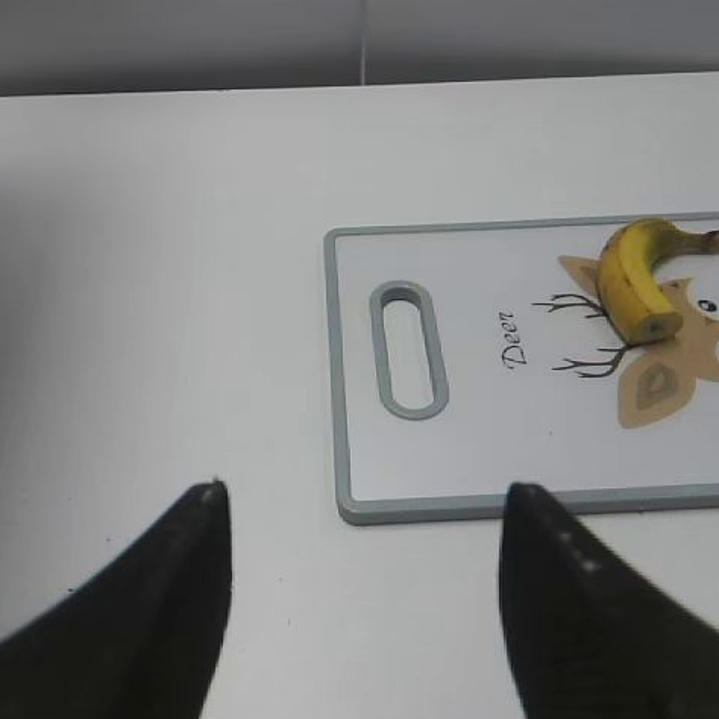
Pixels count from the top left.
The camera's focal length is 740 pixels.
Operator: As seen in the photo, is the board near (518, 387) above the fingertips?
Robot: yes
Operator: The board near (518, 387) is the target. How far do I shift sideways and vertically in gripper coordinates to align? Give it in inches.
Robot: right: 3.7 inches, then down: 4.2 inches
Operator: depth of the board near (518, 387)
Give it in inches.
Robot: about 17.2 inches
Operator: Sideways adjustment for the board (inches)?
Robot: right: 3.7 inches
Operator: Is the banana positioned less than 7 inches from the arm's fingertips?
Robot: no
